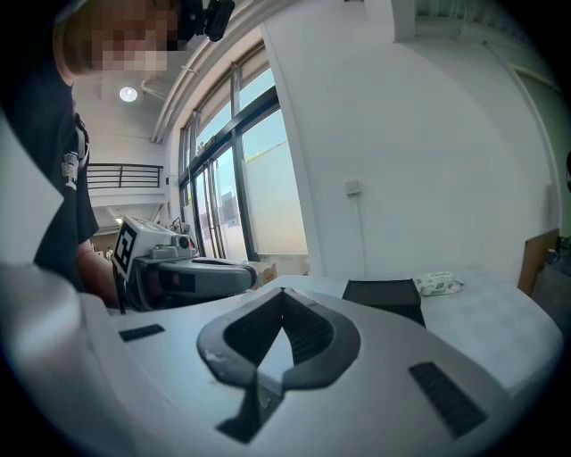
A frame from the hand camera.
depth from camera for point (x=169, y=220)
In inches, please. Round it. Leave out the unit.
115

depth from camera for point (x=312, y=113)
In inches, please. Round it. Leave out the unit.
32

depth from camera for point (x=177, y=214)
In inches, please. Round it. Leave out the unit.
113

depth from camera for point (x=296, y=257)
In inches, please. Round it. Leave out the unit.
57

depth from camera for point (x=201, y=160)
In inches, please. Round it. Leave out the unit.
83

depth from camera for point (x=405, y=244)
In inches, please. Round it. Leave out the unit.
25

